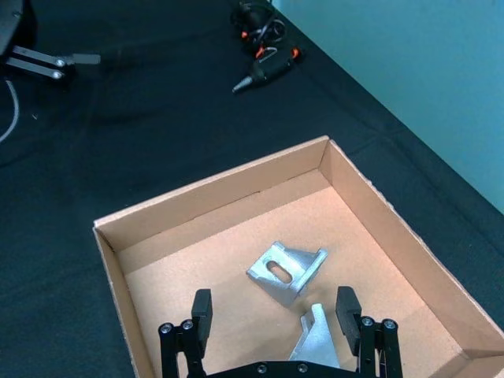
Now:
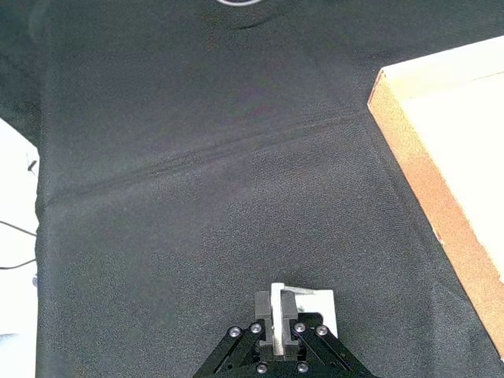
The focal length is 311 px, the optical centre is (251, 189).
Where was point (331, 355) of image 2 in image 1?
on the gripper
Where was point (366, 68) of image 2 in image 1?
[119, 202]
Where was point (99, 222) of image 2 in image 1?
out of view
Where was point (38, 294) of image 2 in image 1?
out of view
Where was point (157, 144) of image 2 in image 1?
out of view
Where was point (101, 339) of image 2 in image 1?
out of view
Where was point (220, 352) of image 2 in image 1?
on the gripper
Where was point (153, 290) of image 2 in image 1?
out of view
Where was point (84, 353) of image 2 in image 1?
out of view
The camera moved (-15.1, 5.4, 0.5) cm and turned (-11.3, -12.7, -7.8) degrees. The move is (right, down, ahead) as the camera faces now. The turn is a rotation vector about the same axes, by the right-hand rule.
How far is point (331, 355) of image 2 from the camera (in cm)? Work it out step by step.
Same point in image 1: it moves with the camera, so can't triangulate
Depth ≈ 11.8 cm
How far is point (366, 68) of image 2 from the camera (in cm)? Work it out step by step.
Same point in image 1: (119, 202)
Lens distortion: small
Without the rotation = (119, 202) rotated by (11.3, 12.7, 7.8) degrees = (197, 129)
Shift in x = 197 − 366 = -169 px
Pixels from centre = 197 − 251 = -54 px
Depth = (focal length × move right − pixels from centre × move ahead) ÷ shift = (311 × (-15.1) − (-54) × 0.5) ÷ (-169) = (-4696.1 − (-27)) ÷ (-169) = -4669.1 ÷ (-169) = 27.6 cm
